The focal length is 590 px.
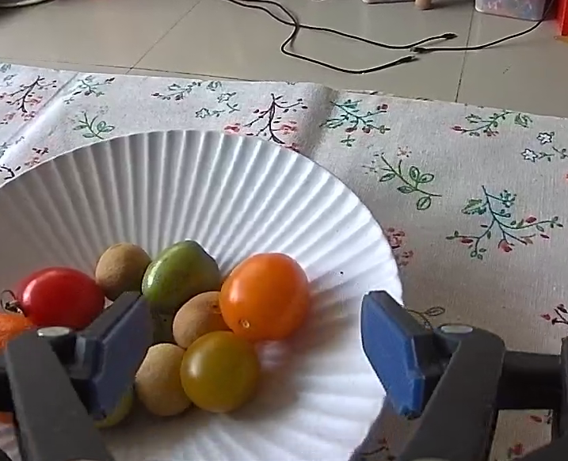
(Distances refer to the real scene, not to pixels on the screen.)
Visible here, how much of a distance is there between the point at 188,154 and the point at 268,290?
10.1 cm

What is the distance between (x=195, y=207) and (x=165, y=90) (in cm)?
14.5

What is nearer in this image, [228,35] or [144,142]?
[144,142]

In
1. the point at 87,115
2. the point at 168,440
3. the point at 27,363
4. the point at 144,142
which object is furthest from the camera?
the point at 87,115

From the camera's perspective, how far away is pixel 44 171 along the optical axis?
0.279 m

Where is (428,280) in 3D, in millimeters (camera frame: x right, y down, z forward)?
(65, 23, 262)

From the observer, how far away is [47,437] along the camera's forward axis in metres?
0.063

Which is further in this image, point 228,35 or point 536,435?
point 228,35

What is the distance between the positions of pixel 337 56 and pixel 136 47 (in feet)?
1.325

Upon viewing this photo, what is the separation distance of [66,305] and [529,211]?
0.220 metres

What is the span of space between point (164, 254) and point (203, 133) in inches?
2.82

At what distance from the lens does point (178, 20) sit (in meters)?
1.168

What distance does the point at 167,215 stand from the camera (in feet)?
0.904

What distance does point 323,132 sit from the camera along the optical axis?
0.334 m

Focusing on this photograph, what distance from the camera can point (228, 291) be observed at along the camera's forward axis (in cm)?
21.6

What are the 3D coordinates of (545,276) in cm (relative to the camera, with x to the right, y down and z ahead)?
(11.9, 2.3, 25.1)

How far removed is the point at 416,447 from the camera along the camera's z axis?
6.6cm

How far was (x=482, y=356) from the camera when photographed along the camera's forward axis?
0.090 metres

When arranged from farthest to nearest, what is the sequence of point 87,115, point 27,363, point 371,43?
point 371,43
point 87,115
point 27,363

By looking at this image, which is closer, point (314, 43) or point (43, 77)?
point (43, 77)

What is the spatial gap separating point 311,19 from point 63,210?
3.095 feet

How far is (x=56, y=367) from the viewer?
0.275 ft

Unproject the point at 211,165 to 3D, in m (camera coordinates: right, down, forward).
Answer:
(-0.035, -0.031, 0.279)
